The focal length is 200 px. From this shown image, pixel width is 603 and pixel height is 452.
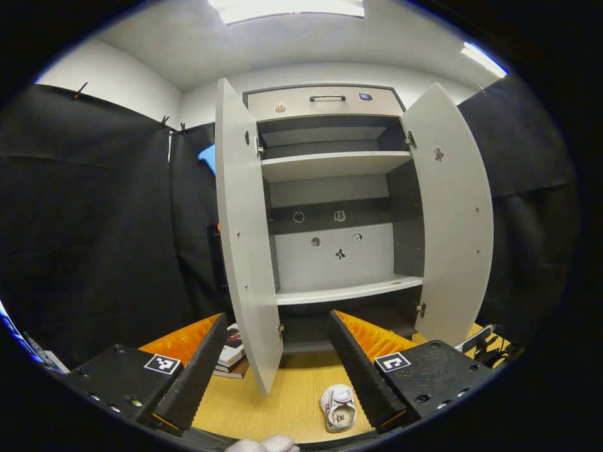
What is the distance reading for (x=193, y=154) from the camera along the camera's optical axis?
1042mm

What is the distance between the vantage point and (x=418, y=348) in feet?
0.243

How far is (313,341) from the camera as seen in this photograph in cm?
56.0

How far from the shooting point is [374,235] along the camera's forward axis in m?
0.786

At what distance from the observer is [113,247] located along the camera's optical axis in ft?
1.955

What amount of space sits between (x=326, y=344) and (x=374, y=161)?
2.250 ft

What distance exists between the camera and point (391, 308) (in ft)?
2.337

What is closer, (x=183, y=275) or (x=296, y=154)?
(x=296, y=154)

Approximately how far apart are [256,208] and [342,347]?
389mm

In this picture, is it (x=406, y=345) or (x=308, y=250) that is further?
(x=308, y=250)

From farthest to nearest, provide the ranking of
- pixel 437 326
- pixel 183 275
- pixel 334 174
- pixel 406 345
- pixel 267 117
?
pixel 183 275, pixel 334 174, pixel 267 117, pixel 437 326, pixel 406 345

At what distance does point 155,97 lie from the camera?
3.854 feet

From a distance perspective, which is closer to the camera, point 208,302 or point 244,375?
point 244,375

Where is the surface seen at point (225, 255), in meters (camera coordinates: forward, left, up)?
(0.278, 0.112, -0.050)

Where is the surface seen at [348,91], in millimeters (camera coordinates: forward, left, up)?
(579, -194, 570)

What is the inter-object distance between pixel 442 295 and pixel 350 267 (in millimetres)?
410

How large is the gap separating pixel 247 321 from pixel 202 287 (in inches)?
35.69

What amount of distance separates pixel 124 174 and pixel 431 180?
1265mm

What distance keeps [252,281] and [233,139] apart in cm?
30.9

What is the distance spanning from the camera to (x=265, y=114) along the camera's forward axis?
552 millimetres

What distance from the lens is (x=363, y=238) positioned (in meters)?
0.784

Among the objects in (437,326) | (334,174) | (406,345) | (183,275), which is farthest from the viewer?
(183,275)

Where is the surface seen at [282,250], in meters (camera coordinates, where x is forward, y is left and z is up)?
(0.771, 0.074, -0.110)
